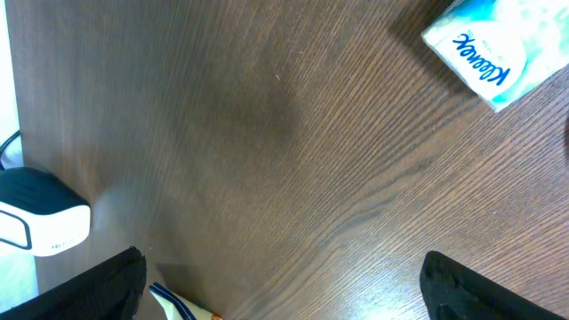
Query: If the gripper moves 4 inches in the direction it points, is it still short of the blue-and-white Kleenex pack, or not? (yes/no)
Result: No
Query: What's the left-right and up-down distance between where the gripper is pointing and the blue-and-white Kleenex pack, in inches? Number only. Count left and down as positive.
Result: -3.6, -2.6
